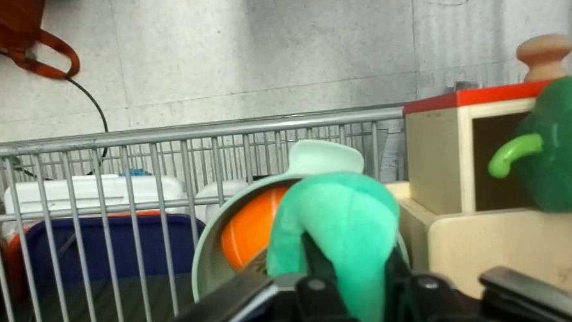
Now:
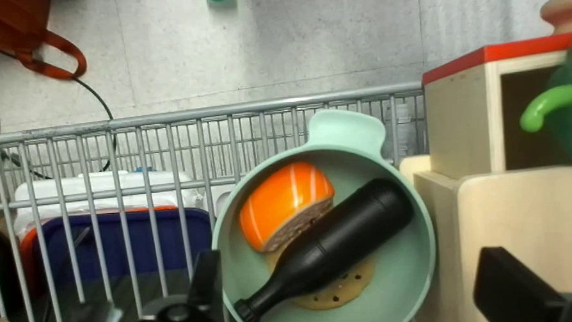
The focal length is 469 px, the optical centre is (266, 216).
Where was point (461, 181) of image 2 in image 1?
[432, 220]
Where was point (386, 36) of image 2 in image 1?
[379, 45]
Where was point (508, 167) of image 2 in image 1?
[477, 207]
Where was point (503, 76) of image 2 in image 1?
[474, 120]
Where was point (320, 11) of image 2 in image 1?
[314, 18]
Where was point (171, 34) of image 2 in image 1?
[166, 36]
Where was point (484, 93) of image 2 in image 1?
[457, 135]
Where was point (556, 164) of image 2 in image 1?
[524, 206]
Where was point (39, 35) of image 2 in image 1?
[32, 34]
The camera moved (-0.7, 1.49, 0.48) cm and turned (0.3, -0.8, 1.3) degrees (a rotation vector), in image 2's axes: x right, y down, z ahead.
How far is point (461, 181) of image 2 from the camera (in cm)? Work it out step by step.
In image 1: (432, 220)
Lens distortion: small
Without the rotation = (432, 220) rotated by (-0.3, 0.8, -1.3) degrees = (439, 219)
Parallax in y = 219 - 181 = 38 px
Pixels from centre = 219 - 216 = 3 px
Depth = (focal length * move down - pixels from centre * move ahead) / parallax = (469 * 1.49 - 3 * 0.48) / 38 = (698.81 - 1.44) / 38 = 697.37 / 38 = 18.4 cm
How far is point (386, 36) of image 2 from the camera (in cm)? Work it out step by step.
In image 1: (379, 45)
Lens distortion: small
Without the rotation = (379, 45) rotated by (-0.3, 0.8, -1.3) degrees = (382, 45)
Parallax in y = 45 - 36 = 9 px, too small to triangulate
Estimated depth: about 92.8 cm
